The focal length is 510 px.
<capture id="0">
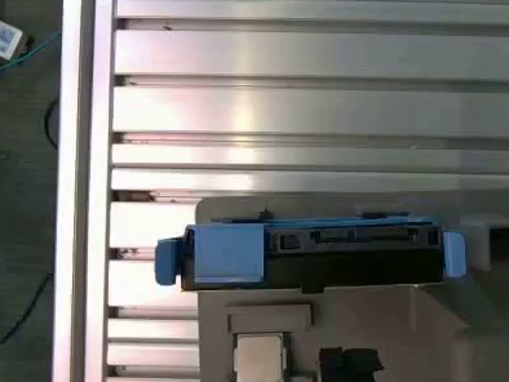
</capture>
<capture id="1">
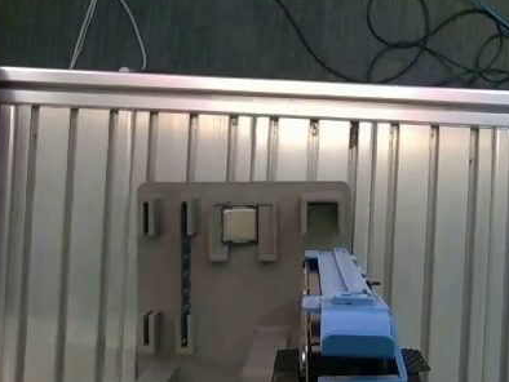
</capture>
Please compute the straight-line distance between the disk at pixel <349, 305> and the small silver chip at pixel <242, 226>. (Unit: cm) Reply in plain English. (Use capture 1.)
The disk at pixel <349, 305> and the small silver chip at pixel <242, 226> sit about 35.3 centimetres from each other.

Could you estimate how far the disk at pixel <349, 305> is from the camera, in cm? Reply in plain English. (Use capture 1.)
The disk at pixel <349, 305> has a depth from the camera of 14.5 centimetres.

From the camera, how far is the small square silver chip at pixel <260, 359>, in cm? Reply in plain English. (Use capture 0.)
The small square silver chip at pixel <260, 359> appears at a camera distance of 33.6 centimetres.

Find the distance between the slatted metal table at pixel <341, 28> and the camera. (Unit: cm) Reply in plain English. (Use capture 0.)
The camera is separated from the slatted metal table at pixel <341, 28> by 35.2 centimetres.

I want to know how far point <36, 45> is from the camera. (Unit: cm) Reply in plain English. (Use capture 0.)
The z-distance from the camera to point <36, 45> is 125.8 centimetres.

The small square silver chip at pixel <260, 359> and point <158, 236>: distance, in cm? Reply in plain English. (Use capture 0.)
distance from the small square silver chip at pixel <260, 359> to point <158, 236> is roughly 10.8 centimetres

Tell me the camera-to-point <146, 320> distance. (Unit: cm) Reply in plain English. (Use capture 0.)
Seen from the camera, point <146, 320> lies at a depth of 36.4 centimetres.

